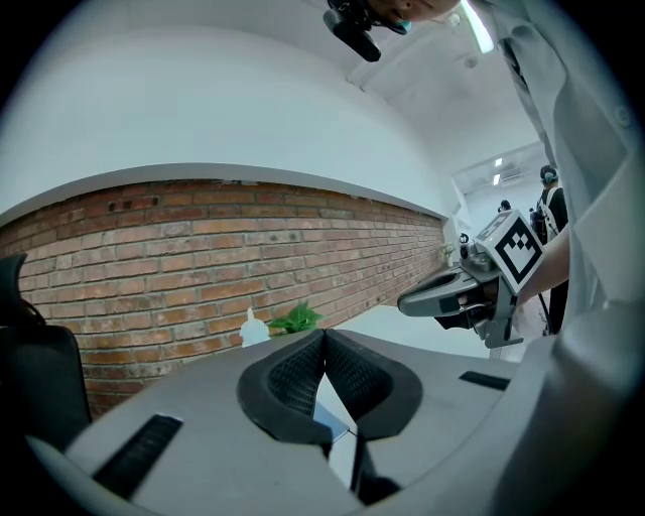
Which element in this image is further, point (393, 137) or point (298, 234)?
point (393, 137)

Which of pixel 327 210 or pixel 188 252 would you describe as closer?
pixel 188 252

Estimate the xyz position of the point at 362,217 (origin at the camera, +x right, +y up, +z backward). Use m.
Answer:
(0.246, 0.253, -0.960)

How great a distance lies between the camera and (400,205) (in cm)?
117.7

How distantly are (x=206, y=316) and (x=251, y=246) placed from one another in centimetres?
30.9

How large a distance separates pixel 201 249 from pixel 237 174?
0.303 metres

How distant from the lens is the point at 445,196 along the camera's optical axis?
82.23 inches

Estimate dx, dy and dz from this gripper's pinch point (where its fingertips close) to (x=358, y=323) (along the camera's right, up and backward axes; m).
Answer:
(0.162, -0.288, -0.615)

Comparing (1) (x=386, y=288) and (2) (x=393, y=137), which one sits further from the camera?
(2) (x=393, y=137)

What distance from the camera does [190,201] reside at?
44.5 centimetres

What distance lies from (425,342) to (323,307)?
17.91 inches

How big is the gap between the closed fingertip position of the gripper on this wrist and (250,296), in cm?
52.0

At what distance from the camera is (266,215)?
0.611m

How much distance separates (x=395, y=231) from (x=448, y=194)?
194.3 centimetres

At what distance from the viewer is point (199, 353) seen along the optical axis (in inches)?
15.34

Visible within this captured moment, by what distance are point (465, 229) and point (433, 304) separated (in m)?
4.416

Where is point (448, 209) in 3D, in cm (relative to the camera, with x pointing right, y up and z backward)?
(207.7, 78.4, -207.2)

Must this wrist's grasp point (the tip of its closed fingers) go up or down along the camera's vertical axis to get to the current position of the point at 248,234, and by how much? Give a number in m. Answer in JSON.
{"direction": "up", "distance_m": 0.139}

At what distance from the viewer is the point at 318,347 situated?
3.75 inches

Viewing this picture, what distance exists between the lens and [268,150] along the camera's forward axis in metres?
0.495

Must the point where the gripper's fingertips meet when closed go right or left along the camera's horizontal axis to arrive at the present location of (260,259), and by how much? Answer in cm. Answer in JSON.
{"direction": "left", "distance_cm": 26.1}

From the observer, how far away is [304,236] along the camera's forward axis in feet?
2.307

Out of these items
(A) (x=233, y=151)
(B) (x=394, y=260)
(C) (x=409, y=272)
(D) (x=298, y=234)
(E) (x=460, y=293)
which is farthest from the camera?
(C) (x=409, y=272)

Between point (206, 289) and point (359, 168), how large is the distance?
3.061 feet

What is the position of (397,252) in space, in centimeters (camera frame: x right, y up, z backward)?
(58.5, 2.8, -115.2)

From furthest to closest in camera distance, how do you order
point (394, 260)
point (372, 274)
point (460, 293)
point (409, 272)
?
point (409, 272) → point (394, 260) → point (372, 274) → point (460, 293)

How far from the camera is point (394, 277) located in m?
1.079
